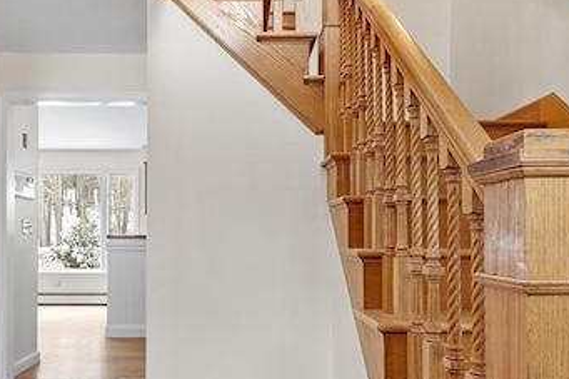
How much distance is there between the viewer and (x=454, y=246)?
3.42 feet

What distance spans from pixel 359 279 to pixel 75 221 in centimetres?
773

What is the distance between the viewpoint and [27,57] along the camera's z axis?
354 centimetres

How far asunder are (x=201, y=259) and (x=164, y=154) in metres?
0.50

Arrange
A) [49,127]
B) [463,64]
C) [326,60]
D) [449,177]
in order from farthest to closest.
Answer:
[49,127], [463,64], [326,60], [449,177]

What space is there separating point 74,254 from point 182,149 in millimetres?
6670

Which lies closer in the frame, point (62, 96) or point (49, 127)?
point (62, 96)

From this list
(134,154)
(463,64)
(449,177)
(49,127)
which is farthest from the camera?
(134,154)

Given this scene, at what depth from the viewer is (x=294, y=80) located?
2.47 metres

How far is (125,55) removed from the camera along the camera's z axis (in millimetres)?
3587

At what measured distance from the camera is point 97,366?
4047mm

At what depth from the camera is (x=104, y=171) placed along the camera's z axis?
338 inches

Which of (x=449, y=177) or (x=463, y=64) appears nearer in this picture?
(x=449, y=177)

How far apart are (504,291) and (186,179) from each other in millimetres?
1847

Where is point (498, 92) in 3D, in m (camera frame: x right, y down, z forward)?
(1.06, -0.48, 2.84)

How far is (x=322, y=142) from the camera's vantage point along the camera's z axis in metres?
2.48

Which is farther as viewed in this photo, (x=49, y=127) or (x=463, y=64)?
(x=49, y=127)

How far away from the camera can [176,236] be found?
2.43m

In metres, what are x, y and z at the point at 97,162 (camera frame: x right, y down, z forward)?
(-3.02, -0.42, 8.58)

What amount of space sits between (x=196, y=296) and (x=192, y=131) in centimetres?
75

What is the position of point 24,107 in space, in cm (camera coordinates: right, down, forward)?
(-201, -63, 408)

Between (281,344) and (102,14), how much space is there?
1.99m

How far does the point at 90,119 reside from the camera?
20.8 ft
